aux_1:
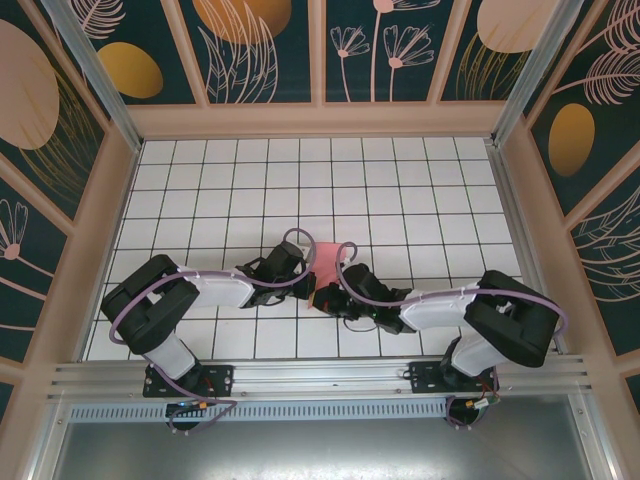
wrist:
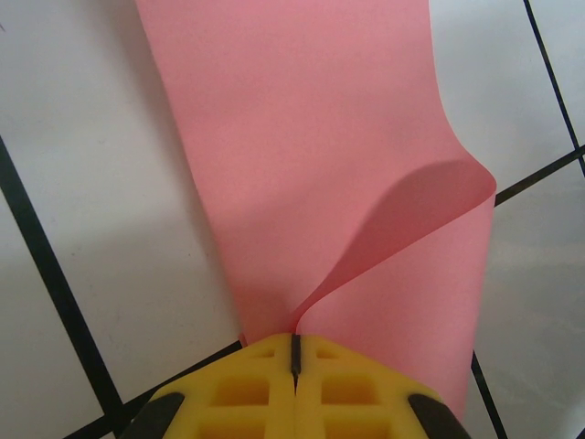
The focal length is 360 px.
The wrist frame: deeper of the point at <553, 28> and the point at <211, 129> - the point at <553, 28>
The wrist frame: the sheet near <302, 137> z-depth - 101 mm
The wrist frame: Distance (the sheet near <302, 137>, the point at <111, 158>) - 49 mm
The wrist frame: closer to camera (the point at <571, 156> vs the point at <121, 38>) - the point at <121, 38>
